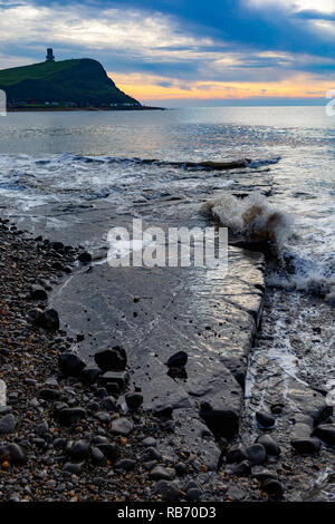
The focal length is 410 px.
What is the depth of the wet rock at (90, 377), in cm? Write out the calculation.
Endpoints: (80, 373), (101, 373)
Real size ≈ 25.7 cm
Size in pixels = 101 − 80 = 21 px
Depth = focal length × real size / size in pixels = 410 × 25.7 / 21 = 501.8 cm
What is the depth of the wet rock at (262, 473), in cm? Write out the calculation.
Endpoints: (251, 474), (276, 474)
Real size ≈ 24.9 cm
Size in pixels = 276 − 251 = 25 px
Depth = focal length × real size / size in pixels = 410 × 24.9 / 25 = 408.4 cm
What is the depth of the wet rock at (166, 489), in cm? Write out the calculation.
Endpoints: (153, 490), (179, 490)
Real size ≈ 23.2 cm
Size in pixels = 179 − 153 = 26 px
Depth = focal length × real size / size in pixels = 410 × 23.2 / 26 = 365.8 cm
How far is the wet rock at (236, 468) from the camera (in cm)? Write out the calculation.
Endpoints: (226, 472), (250, 464)
Real size ≈ 25.6 cm
Size in pixels = √((250 − 226)² + (472 − 464)²) = 25 px
Depth = focal length × real size / size in pixels = 410 × 25.6 / 25 = 419.8 cm
